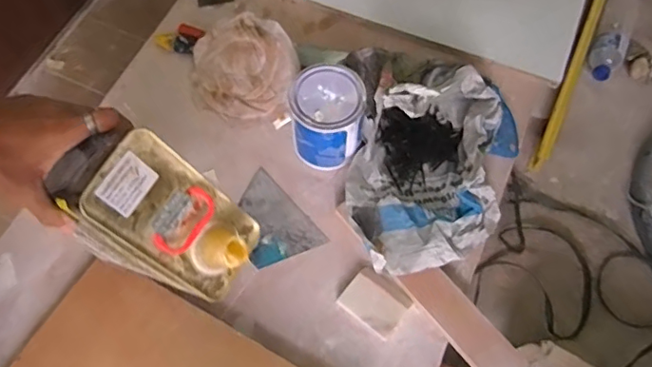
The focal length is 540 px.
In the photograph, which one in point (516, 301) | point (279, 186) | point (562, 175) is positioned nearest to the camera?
point (279, 186)

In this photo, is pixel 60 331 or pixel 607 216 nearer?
pixel 60 331

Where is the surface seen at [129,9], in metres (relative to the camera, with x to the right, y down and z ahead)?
(-0.606, -0.539, 1.681)

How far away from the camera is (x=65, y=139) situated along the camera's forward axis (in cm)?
46.7

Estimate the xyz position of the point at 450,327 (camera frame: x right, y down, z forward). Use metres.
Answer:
(0.158, 0.181, 0.686)

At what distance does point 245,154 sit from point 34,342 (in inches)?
14.61

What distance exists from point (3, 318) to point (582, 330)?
86.6cm

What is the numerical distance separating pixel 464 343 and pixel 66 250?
0.544 m

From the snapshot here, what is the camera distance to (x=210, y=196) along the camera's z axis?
51.0 centimetres

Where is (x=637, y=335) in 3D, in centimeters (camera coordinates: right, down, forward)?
(50.2, 24.5, 87.9)

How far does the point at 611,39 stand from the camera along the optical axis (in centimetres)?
109.1

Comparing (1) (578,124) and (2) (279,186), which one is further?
(1) (578,124)

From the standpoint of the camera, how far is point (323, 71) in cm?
73.1

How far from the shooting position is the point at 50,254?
2.452 ft

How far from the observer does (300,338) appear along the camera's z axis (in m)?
0.702

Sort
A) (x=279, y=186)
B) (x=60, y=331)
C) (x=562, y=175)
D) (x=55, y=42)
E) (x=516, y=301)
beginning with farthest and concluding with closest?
(x=55, y=42)
(x=562, y=175)
(x=516, y=301)
(x=279, y=186)
(x=60, y=331)

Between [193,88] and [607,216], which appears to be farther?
[607,216]

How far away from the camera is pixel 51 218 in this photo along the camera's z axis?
1.560 ft

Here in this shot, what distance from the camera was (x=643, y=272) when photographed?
0.926 m

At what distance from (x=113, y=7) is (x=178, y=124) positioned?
103.5cm

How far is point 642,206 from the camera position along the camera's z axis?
964 millimetres

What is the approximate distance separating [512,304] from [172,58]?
2.241 ft

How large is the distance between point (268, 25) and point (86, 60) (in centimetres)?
98.1
